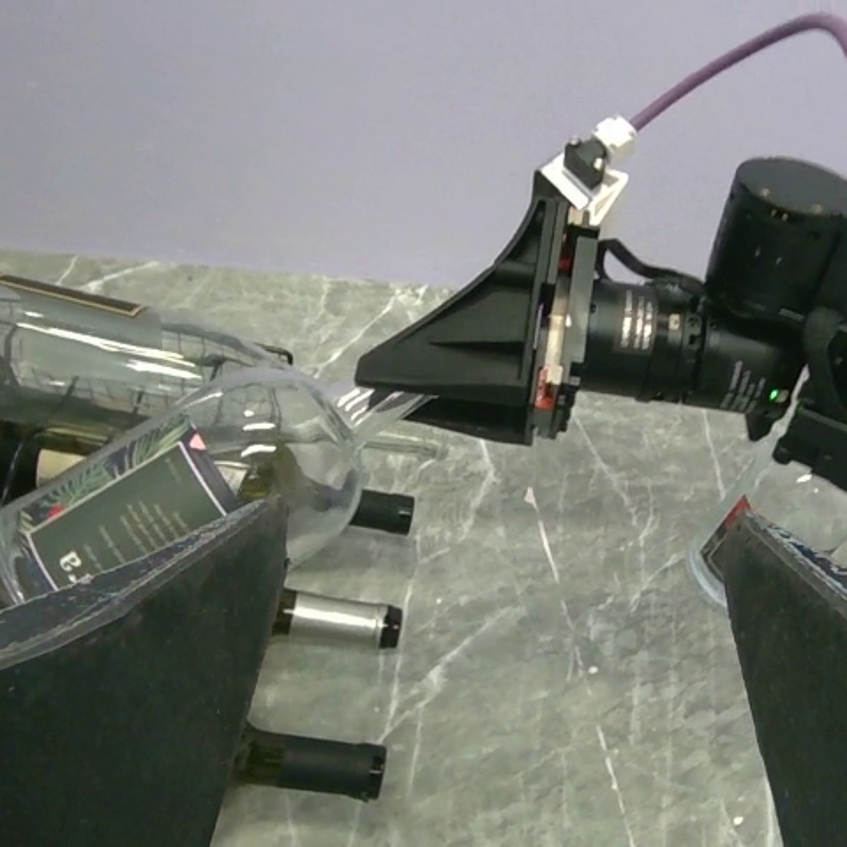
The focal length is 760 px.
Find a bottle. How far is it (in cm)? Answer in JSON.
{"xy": [22, 352], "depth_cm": 40.8}
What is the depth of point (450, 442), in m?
0.692
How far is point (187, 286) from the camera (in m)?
0.722
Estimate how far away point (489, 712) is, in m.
0.534
